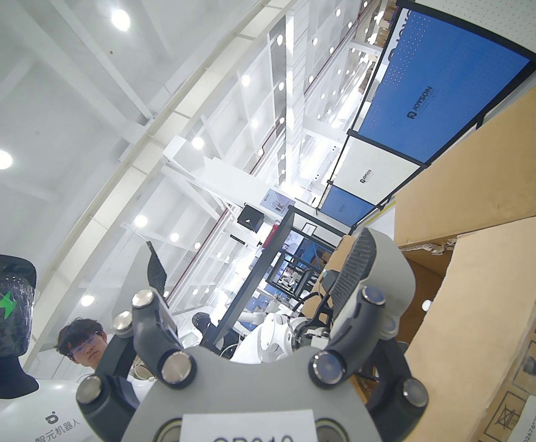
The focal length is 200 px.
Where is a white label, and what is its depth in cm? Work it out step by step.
Pixel: (252, 427)
Edges: (181, 425), (315, 425)
Size in the image = 315 - 181 = 134 px
Physical size ~ 3.4 cm
Distance from the camera = focal length * physical size / size in the image = 200 * 3.4 / 134 = 5.1 cm
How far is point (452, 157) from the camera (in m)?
0.267
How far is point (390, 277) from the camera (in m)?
0.082
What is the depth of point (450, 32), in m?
1.279
